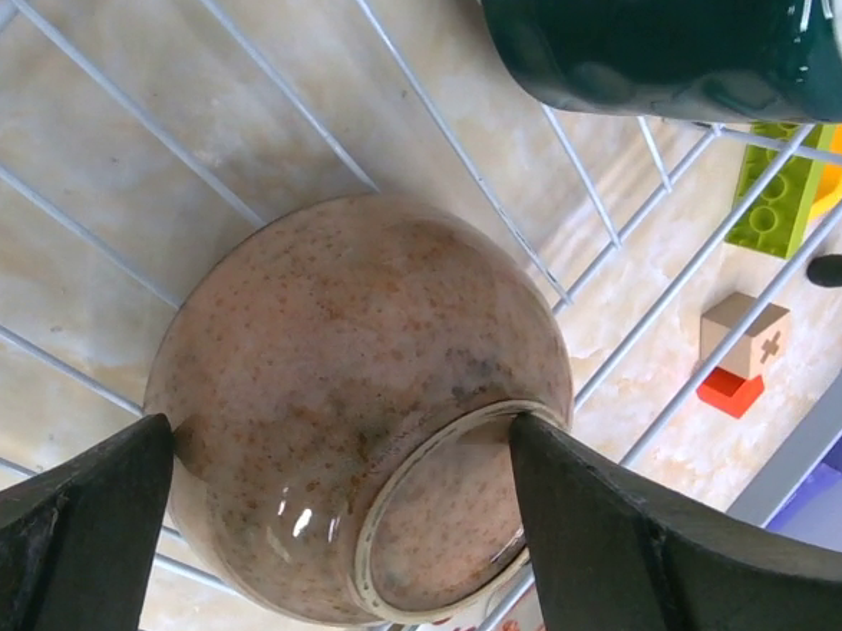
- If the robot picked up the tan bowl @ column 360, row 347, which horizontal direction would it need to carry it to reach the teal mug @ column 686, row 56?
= right
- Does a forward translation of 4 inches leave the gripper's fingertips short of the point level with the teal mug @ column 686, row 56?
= No.
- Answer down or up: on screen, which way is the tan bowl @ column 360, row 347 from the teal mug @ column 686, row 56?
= down
